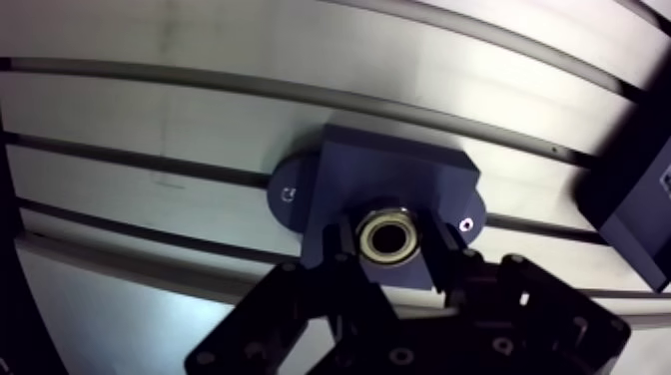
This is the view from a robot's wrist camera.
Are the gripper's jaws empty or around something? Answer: Around a metal ring
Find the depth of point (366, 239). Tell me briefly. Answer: The camera's distance to point (366, 239) comes out to 6.8 inches.
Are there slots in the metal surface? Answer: Yes, long dark slots run across it.
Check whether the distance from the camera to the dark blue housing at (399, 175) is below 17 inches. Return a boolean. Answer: true
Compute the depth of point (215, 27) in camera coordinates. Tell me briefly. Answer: Looking through the camera, point (215, 27) is about 6.4 inches away.
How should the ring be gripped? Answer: Gently, by its outer edge
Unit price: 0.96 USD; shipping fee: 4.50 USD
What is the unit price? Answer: 0.96 USD
